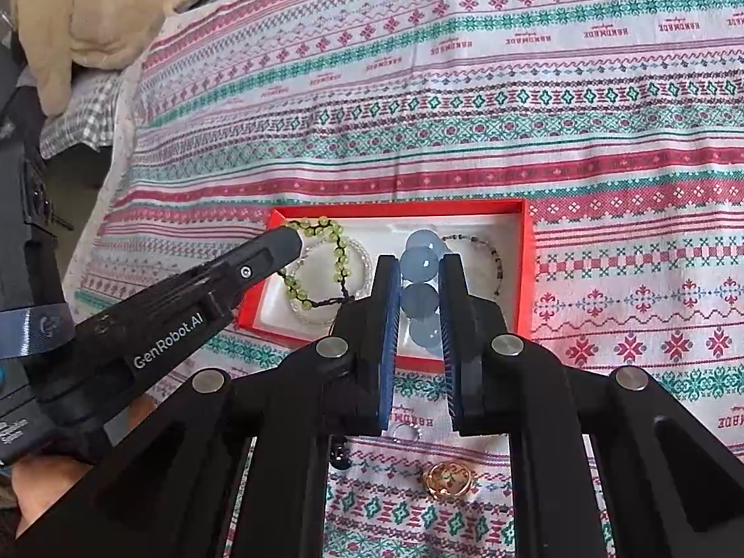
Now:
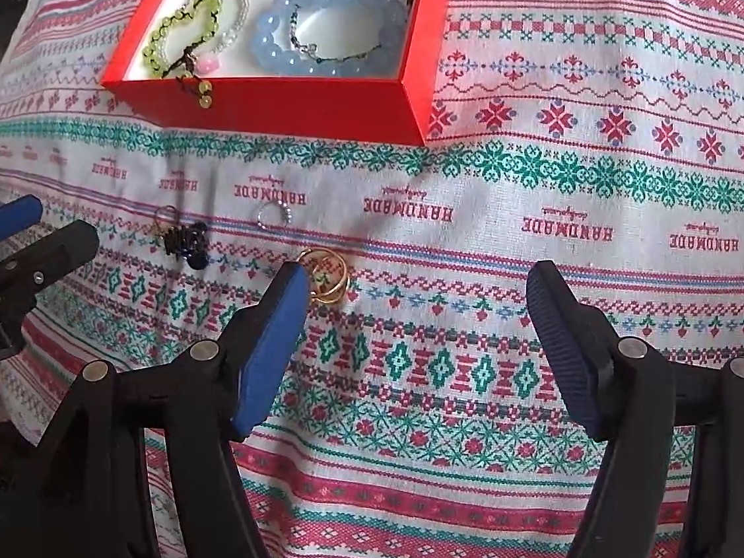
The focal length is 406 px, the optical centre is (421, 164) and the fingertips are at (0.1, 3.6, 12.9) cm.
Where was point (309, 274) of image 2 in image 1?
[438, 475]
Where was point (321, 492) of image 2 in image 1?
out of view
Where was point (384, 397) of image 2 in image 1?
[500, 556]
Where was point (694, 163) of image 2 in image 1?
[741, 356]
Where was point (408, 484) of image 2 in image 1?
out of view
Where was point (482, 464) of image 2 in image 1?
out of view
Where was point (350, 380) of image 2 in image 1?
[473, 547]
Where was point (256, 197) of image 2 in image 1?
[390, 420]
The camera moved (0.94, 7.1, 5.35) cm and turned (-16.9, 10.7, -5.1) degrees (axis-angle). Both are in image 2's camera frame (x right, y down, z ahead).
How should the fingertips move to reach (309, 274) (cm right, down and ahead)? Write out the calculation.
Match in image 1: (438, 475)
Lens distortion: too large to triangulate
Depth: about 18.1 cm
Right of the camera: about -5.3 cm
Down from the camera: about 5.2 cm
From the fingertips = (right, down, depth) - fingertips = (-5.3, 5.2, 18.1) - (0.1, 3.6, 12.9) = (-5.4, 1.6, 5.2) cm
Would closing now pinch that exact spot? no
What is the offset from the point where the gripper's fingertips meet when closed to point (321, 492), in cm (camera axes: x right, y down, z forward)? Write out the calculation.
Match in image 1: out of view, so can't triangulate
Depth: about 12.9 cm
Right of the camera: about -4.3 cm
Down from the camera: about 14.2 cm
From the fingertips = (right, down, depth) - fingertips = (-4.3, 14.2, 12.9) - (0.1, 3.6, 12.9) = (-4.4, 10.6, 0.0) cm
Would closing now pinch that exact spot? no
